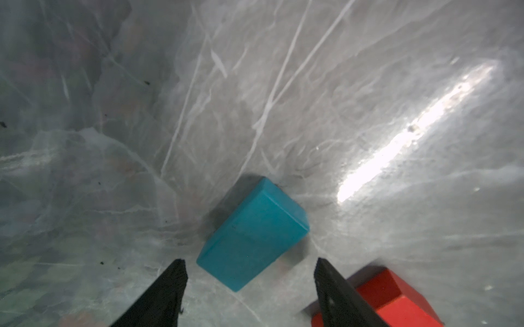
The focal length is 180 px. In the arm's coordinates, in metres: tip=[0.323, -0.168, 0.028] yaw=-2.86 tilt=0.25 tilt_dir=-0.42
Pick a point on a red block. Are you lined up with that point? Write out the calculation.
Red block: pixel (396, 300)
Where the gripper would land: (256, 264)
Gap right in the picture ≈ 0.069 m
Gap up in the picture ≈ -0.011 m
Picture right, in the arm's axes = (cos(yaw), sin(yaw)) = (cos(-2.86), sin(-2.86)) = (-0.961, -0.278)
Picture up, in the arm's axes = (-sin(yaw), cos(yaw)) = (0.278, -0.961)
Move = gap right × picture right + gap up × picture up = 0.069 × (-0.961, -0.278) + (-0.011) × (0.278, -0.961) = (-0.069, -0.009) m
Target = tip + move = (0.323, -0.168) + (-0.069, -0.009) = (0.254, -0.177) m
Length of the move = √((-0.069)² + (-0.009)²) = 0.070 m
Lined up (within 0.02 m)? 0.070 ≥ 0.02, so no
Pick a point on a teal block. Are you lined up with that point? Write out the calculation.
Teal block: pixel (252, 235)
Where the gripper would land: (256, 264)
Gap right in the picture ≈ -0.002 m
Gap up in the picture ≈ 0.017 m
Picture right, in the arm's axes = (cos(yaw), sin(yaw)) = (cos(-2.86), sin(-2.86)) = (-0.961, -0.278)
Picture up, in the arm's axes = (-sin(yaw), cos(yaw)) = (0.278, -0.961)
Move = gap right × picture right + gap up × picture up = -0.002 × (-0.961, -0.278) + 0.017 × (0.278, -0.961) = (0.007, -0.016) m
Target = tip + move = (0.323, -0.168) + (0.007, -0.016) = (0.330, -0.184) m
Length of the move = √(0.007² + (-0.016)²) = 0.017 m
Lined up (within 0.02 m)? 0.017 < 0.02, so yes
